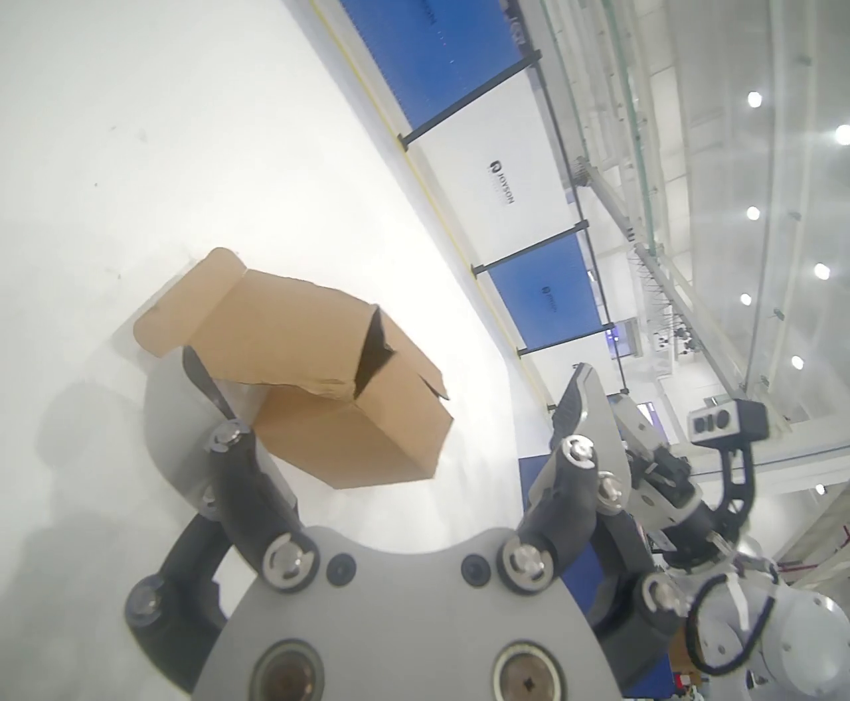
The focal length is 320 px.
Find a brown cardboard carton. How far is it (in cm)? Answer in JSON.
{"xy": [352, 409], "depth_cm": 15.0}
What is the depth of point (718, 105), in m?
3.457
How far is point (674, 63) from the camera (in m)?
3.600
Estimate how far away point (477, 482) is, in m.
0.449
